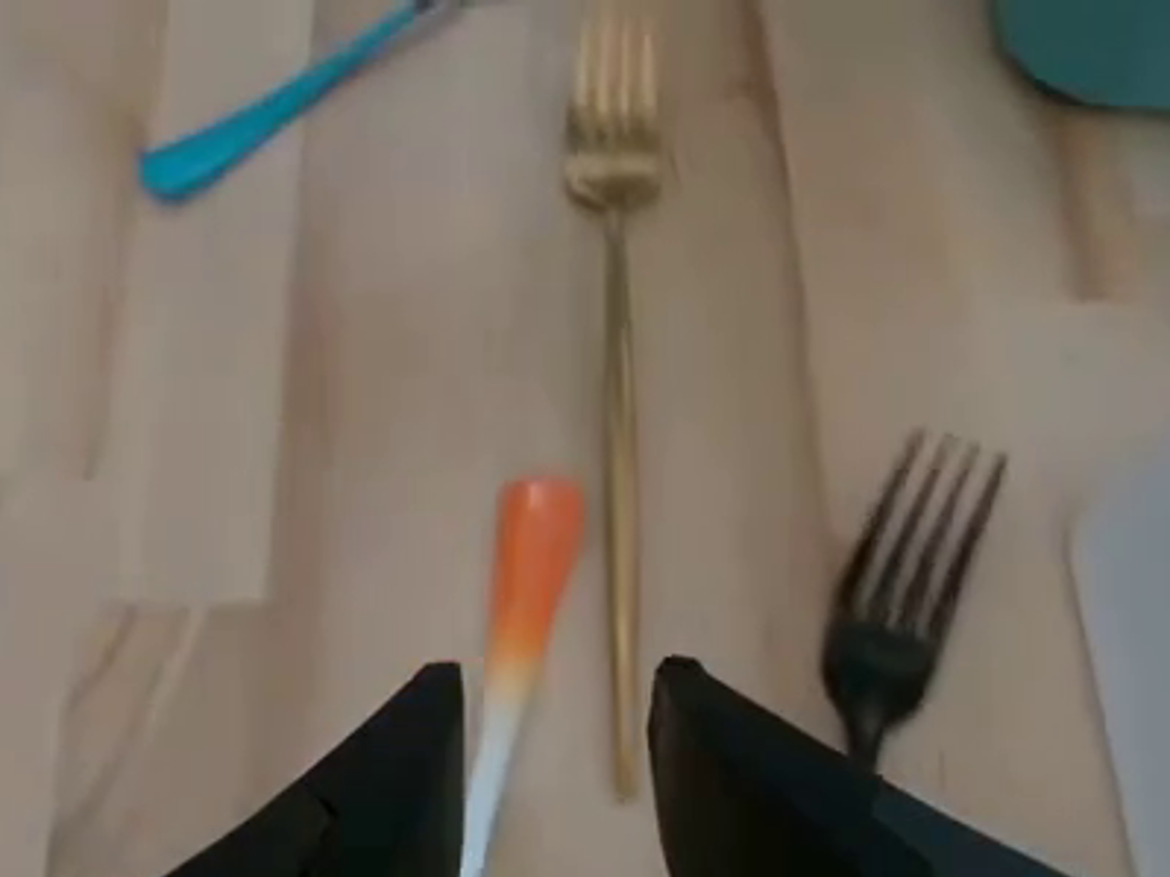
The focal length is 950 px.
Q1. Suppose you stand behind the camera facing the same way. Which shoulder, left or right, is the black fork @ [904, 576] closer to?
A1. Right.

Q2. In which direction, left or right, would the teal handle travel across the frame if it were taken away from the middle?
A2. Left.

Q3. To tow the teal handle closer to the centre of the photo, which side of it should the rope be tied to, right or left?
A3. Right.

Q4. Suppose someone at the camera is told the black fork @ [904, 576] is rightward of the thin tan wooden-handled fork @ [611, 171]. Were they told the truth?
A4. Yes.

